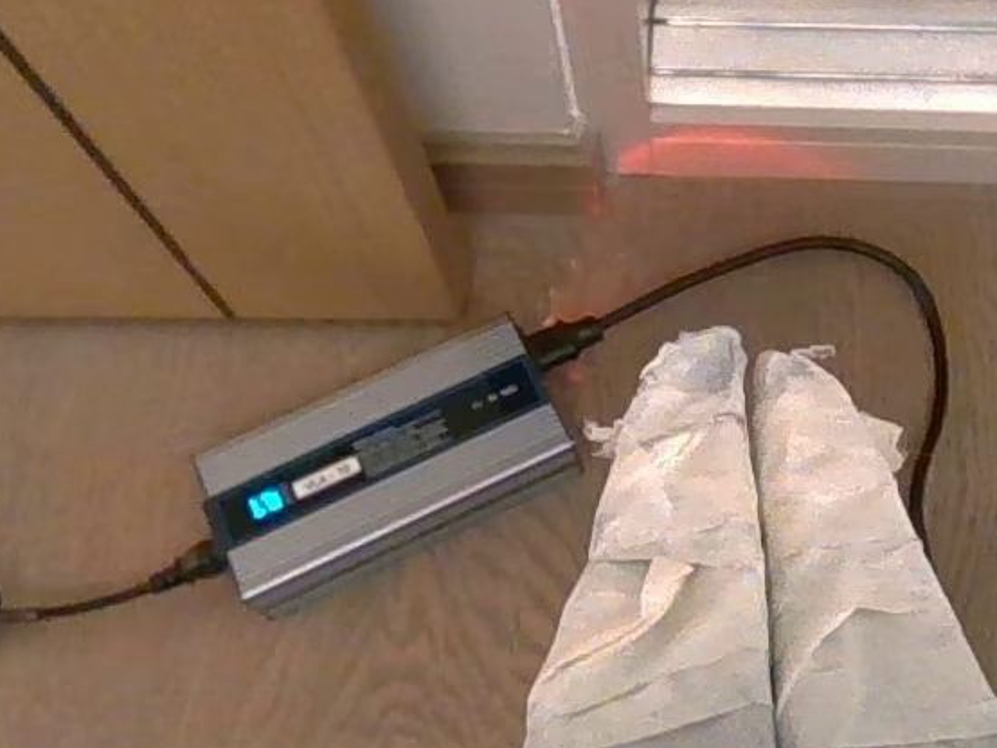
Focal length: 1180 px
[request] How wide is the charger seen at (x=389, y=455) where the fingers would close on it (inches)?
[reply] 4.3 in
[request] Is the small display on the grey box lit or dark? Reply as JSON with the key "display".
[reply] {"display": "lit"}
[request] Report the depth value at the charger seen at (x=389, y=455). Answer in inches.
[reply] 29.5 in
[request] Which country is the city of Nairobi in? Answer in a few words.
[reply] Kenya
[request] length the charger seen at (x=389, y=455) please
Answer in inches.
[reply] 9.0 in
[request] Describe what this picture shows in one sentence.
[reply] A silver-grey charger with a black cable at each end lies on a wood-look floor near a wooden piece of furniture, with two white-wrapped gripper fingers reaching in from the bottom.
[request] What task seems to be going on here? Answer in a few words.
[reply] Handling a charger or its cable
